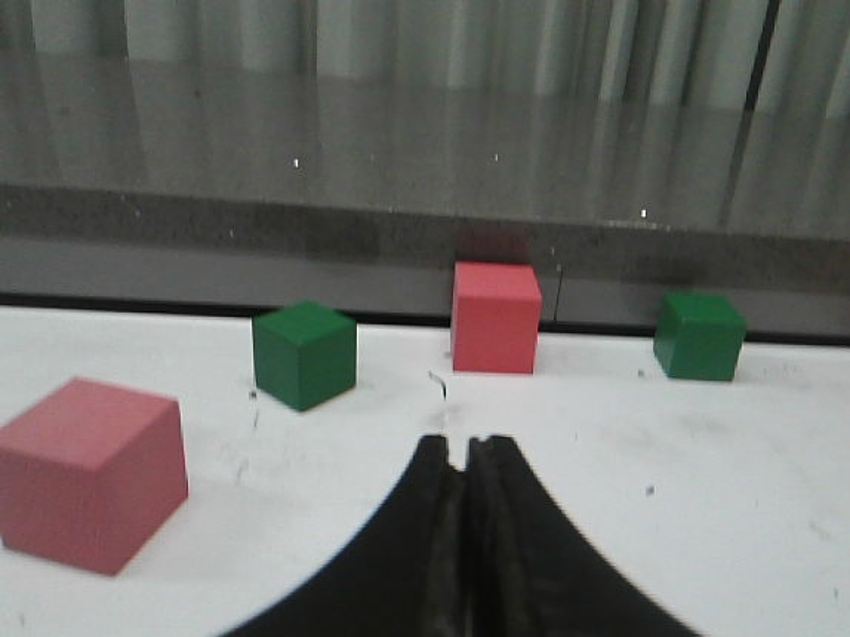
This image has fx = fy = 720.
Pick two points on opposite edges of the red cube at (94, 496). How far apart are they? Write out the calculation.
True span ≈ 9.0 cm
Opposite edges: (94, 382), (94, 571)
Span in pixels = 571 - 382 = 189 px
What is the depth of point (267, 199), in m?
0.544
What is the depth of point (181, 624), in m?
0.313
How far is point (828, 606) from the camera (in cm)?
35.0
